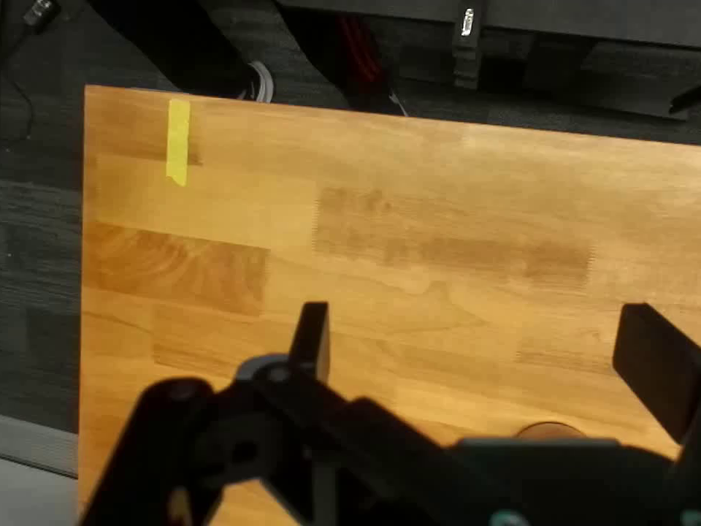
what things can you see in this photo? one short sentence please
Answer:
a wooden tabletop with a piece of yellow tape, black gripper parts, a dark floor and part of someone's legs and shoe.
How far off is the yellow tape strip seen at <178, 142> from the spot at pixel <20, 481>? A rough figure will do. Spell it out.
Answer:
One hundred sixty-eight centimetres.
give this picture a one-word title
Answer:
workbench
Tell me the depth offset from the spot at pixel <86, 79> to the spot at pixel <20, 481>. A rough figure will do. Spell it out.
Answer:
Twenty-four centimetres.
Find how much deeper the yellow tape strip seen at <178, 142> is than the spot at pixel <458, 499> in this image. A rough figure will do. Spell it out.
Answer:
Fifty-one centimetres.
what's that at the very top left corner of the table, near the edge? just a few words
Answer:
a strip of yellow tape
